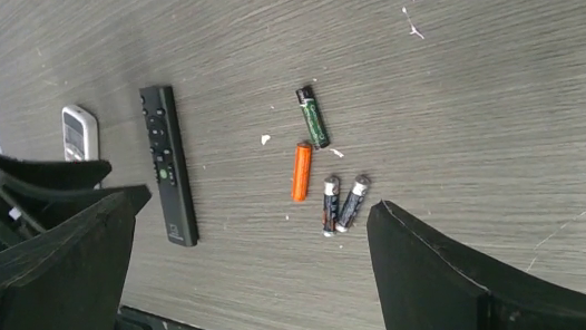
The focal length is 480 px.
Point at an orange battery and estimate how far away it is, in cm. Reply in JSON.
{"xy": [304, 151], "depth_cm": 33.6}
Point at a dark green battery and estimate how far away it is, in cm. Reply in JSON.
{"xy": [304, 93], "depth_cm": 32.4}
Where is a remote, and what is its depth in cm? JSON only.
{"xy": [157, 96], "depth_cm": 42.7}
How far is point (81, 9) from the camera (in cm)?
49.6
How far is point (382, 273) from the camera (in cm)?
12.8
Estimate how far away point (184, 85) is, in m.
0.417
